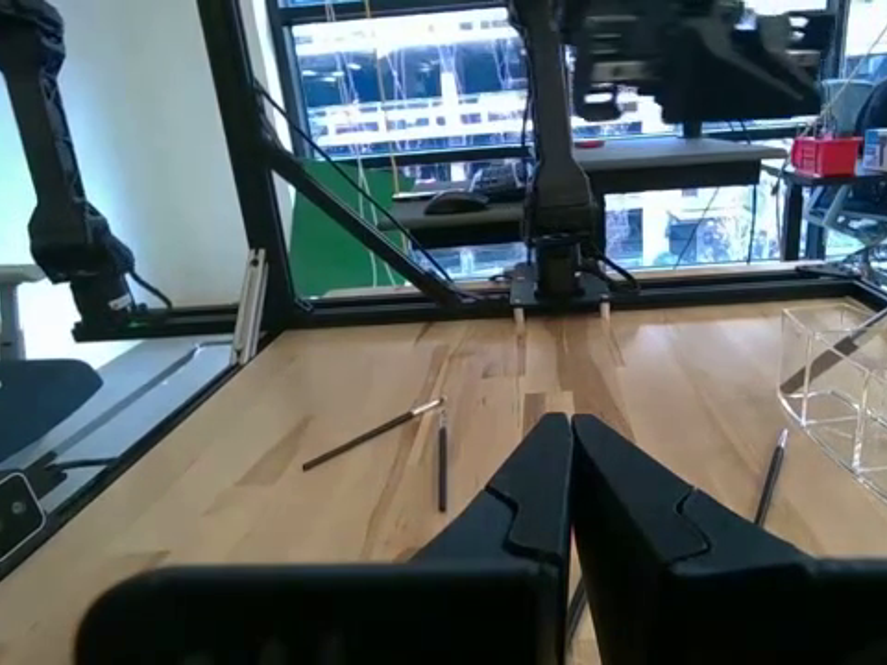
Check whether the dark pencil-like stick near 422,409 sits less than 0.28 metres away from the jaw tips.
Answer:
no
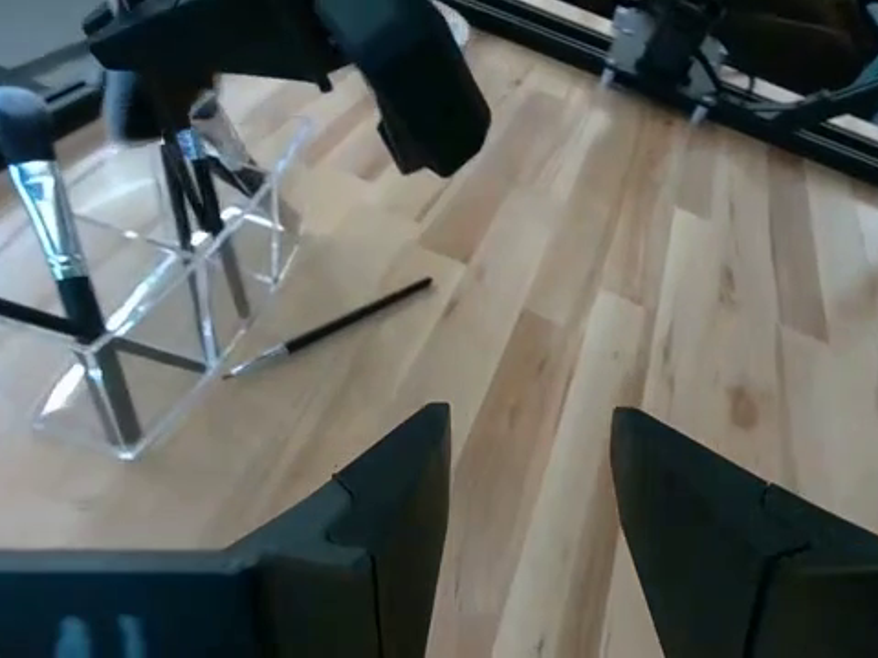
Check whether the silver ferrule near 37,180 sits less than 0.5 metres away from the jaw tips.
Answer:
yes
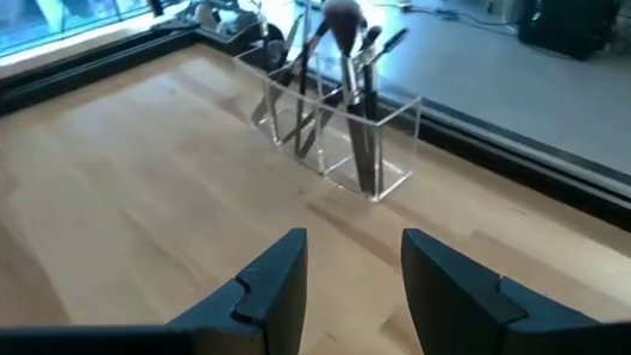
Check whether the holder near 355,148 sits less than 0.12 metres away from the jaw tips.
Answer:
no
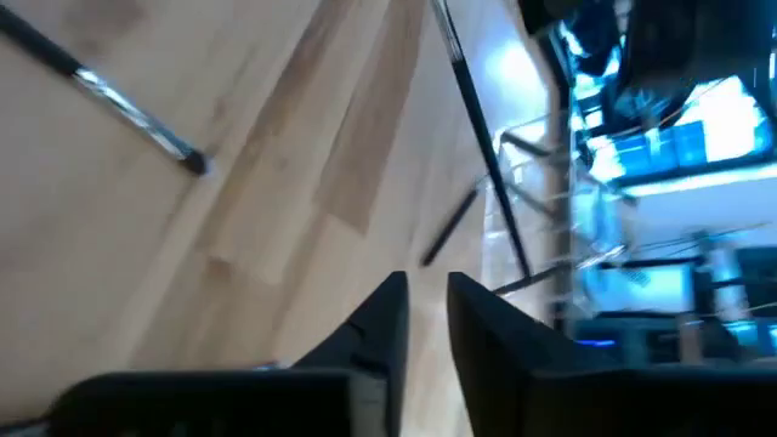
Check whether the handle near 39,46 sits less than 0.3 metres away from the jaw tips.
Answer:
yes
